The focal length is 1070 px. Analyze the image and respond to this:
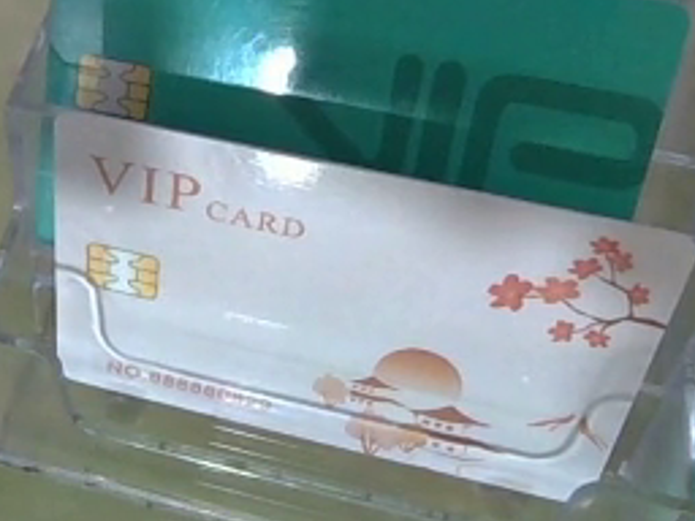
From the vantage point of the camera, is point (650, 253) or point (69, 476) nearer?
point (650, 253)

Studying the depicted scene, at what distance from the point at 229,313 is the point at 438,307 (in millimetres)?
30

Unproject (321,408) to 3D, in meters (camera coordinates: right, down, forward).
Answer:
(-0.005, 0.022, 0.169)

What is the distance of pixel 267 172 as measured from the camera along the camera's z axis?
0.142 meters

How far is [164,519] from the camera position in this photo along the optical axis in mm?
169

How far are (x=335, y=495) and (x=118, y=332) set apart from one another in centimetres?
4.3

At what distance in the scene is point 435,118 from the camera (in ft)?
0.487

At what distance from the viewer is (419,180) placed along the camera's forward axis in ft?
0.500

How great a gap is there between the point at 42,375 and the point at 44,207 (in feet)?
0.120

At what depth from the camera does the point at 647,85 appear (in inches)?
5.68

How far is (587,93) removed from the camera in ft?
0.477

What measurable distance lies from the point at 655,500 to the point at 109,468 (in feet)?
0.270

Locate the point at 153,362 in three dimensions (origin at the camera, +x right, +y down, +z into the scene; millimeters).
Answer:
(-31, 16, 168)

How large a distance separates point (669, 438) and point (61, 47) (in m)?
0.104

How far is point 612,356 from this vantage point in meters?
0.154

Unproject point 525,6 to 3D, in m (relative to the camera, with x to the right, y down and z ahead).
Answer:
(0.023, -0.033, 0.141)

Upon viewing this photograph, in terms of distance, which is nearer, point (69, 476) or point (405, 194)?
point (405, 194)

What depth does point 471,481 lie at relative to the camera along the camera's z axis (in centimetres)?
17.9

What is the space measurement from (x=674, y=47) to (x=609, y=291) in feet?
0.107

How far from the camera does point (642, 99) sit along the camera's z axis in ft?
0.476

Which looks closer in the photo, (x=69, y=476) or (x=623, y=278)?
(x=623, y=278)
